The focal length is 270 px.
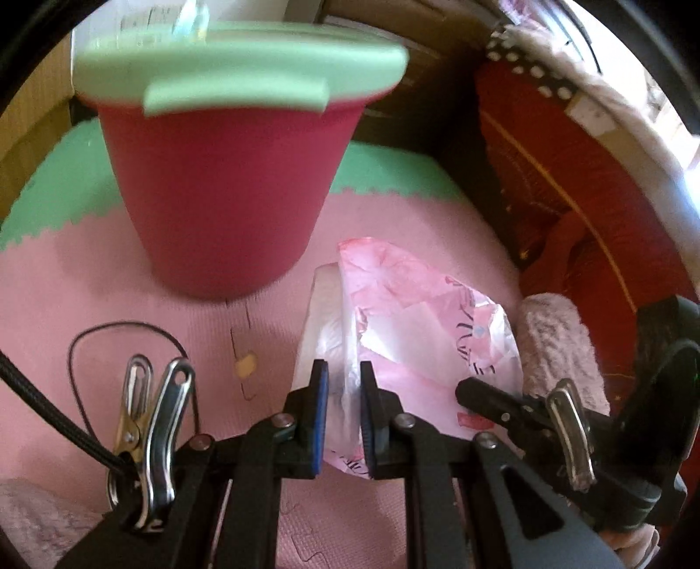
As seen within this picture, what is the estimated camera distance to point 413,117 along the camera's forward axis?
1.737 feet

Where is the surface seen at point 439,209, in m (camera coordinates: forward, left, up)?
(0.504, -0.208, 0.184)

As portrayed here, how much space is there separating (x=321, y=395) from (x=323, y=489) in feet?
0.584

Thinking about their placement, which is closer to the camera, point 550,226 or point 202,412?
point 202,412

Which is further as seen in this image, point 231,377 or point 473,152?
point 473,152

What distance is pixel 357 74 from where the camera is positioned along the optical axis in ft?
0.308

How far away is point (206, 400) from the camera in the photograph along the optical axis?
0.215 meters

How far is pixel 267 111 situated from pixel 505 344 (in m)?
0.190

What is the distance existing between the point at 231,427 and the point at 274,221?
0.598 feet

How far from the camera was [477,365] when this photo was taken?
151 millimetres

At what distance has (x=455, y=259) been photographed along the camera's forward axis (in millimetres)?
430

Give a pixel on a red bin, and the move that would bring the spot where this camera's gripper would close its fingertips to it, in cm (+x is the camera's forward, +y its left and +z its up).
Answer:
(228, 188), offset (0.7, 6.4, 9.9)

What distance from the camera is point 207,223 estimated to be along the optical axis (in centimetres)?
15.9

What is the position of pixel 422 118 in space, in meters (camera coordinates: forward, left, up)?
(0.539, -0.212, 0.453)

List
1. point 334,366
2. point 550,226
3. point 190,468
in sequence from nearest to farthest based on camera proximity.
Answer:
point 190,468, point 334,366, point 550,226

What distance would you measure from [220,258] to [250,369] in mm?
111

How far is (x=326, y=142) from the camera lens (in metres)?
0.143

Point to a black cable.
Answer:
[122,323]

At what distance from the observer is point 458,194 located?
58.5cm

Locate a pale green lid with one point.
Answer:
[236, 66]
